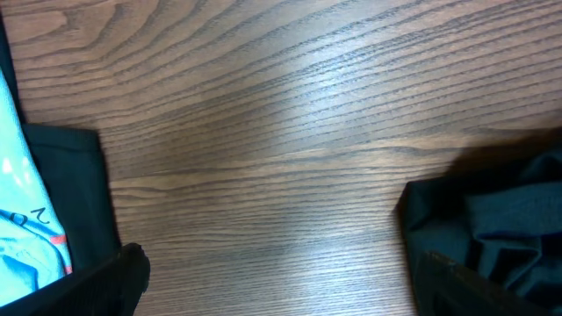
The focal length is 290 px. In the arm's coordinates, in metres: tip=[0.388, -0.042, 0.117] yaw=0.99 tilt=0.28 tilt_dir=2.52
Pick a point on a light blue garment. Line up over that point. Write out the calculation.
Light blue garment: at (33, 249)
Going straight down, the gripper lands at: (278, 174)
Gap right in the picture ≈ -0.182 m
Gap up in the picture ≈ -0.056 m
Picture right, in the arm's axes = (cos(yaw), sin(yaw)) = (cos(0.99), sin(0.99)) = (0.549, 0.836)
Picture up, in the arm's axes = (-sin(yaw), cos(yaw)) = (-0.836, 0.549)
Move = gap right × picture right + gap up × picture up = -0.182 × (0.549, 0.836) + (-0.056) × (-0.836, 0.549) = (-0.053, -0.183) m
Goal = tip + move = (0.388, -0.042) + (-0.053, -0.183) = (0.335, -0.225) m
Length of the move = √((-0.053)² + (-0.183)²) = 0.191 m
Lined up already (within 0.02 m)? 0.191 ≥ 0.02, so no
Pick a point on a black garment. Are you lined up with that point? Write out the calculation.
Black garment: at (483, 218)
Going straight down, the gripper lands at: (278, 174)
Gap right in the picture ≈ 0.152 m
Gap up in the picture ≈ -0.028 m
Picture right, in the arm's axes = (cos(yaw), sin(yaw)) = (cos(0.99), sin(0.99)) = (0.549, 0.836)
Picture up, in the arm's axes = (-sin(yaw), cos(yaw)) = (-0.836, 0.549)
Move = gap right × picture right + gap up × picture up = 0.152 × (0.549, 0.836) + (-0.028) × (-0.836, 0.549) = (0.107, 0.112) m
Goal = tip + move = (0.388, -0.042) + (0.107, 0.112) = (0.495, 0.070) m
Length of the move = √(0.107² + 0.112²) = 0.155 m
Lined up (within 0.02 m)? 0.155 ≥ 0.02, so no
